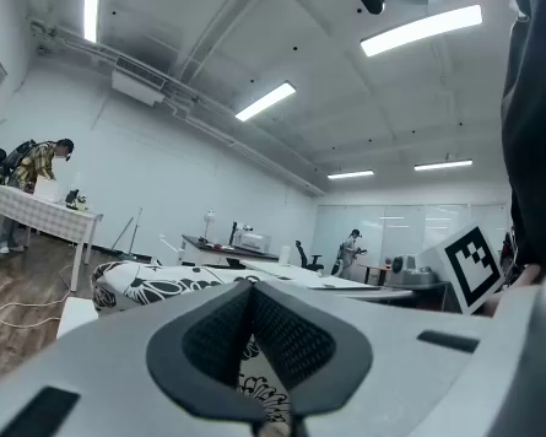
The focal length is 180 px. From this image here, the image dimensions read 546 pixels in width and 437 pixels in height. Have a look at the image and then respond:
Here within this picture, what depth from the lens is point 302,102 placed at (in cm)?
334.9

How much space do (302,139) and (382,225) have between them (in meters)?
3.240

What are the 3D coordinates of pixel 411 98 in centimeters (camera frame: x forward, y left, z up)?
(262.3, -268.4, 211.2)

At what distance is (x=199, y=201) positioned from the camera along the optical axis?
3.702 meters

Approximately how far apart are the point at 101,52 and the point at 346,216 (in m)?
6.970

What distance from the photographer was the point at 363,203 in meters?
5.315

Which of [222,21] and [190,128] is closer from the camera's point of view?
[222,21]

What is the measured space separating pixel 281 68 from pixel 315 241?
4.984 m

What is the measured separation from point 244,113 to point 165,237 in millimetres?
2773

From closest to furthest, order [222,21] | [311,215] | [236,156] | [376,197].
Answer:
[222,21] < [236,156] < [376,197] < [311,215]

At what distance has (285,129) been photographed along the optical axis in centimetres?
445.9

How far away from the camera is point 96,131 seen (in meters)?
2.127

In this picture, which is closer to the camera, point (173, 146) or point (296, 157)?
point (173, 146)

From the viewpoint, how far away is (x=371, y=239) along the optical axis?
4.932 metres

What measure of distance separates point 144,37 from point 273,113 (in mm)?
3014

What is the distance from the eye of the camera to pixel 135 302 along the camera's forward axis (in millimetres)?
112

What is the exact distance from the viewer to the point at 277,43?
6.661 feet

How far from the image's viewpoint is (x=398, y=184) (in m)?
4.742

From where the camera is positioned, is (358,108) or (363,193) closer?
(358,108)

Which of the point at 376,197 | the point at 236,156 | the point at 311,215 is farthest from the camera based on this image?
the point at 311,215

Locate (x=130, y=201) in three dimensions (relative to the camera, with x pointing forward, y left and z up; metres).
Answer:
(2.761, 2.566, 0.232)

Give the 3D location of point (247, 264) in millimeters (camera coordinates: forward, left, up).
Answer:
(1472, 203, -374)

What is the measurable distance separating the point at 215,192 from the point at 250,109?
2.024 m
